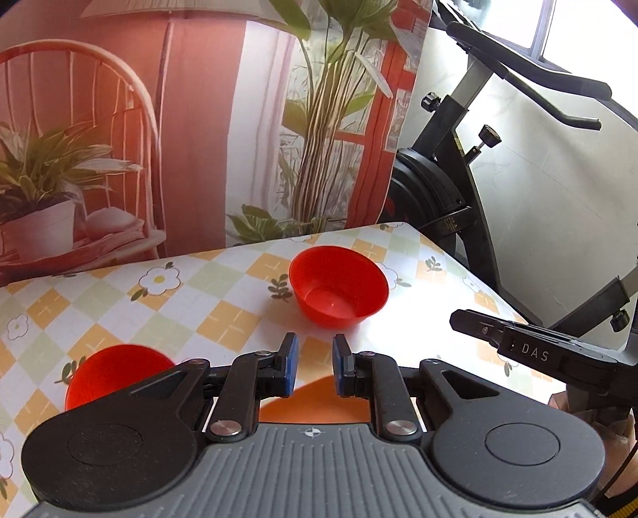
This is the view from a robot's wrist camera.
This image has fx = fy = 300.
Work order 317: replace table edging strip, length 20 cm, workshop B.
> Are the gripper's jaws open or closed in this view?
The jaws are open, with a gap between them.
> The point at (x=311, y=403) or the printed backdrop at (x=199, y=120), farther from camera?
The printed backdrop.
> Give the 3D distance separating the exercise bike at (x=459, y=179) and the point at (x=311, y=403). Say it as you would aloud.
Sixty-three centimetres.
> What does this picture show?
A black two-jawed gripper is held over a table with red bowls on a checked, flower-patterned cloth, with a printed backdrop and an exercise bike behind it.
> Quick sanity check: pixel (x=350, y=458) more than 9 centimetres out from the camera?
No.
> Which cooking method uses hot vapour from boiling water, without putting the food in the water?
Steaming
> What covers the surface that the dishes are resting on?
It is covered by a checked cloth with a flower pattern.
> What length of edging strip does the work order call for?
The work order calls for 20 cm of edging strip.
